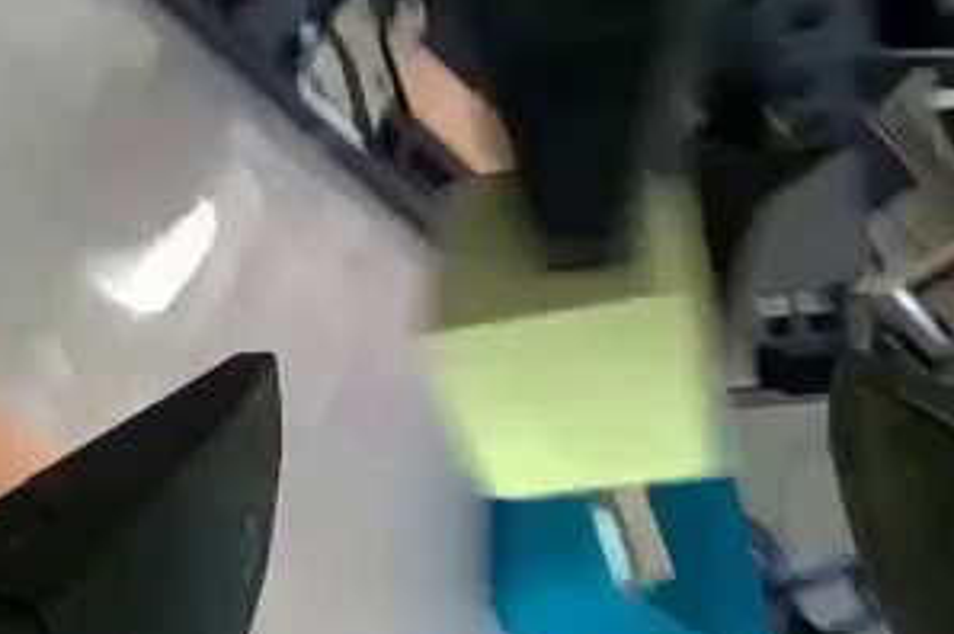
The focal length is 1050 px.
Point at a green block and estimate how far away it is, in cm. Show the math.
Location: (577, 382)
Endpoints: (429, 345), (712, 317)
Apparent size = sqrt((712 - 429)^2 + (345 - 317)^2) = 284 px
Real size ≈ 3.1 cm
Distance from the camera = focal length * real size / apparent size = 1050 * 3.1 / 284 = 11.5 cm
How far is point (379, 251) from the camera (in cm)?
56.7
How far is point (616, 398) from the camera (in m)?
0.118
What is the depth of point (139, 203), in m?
0.458
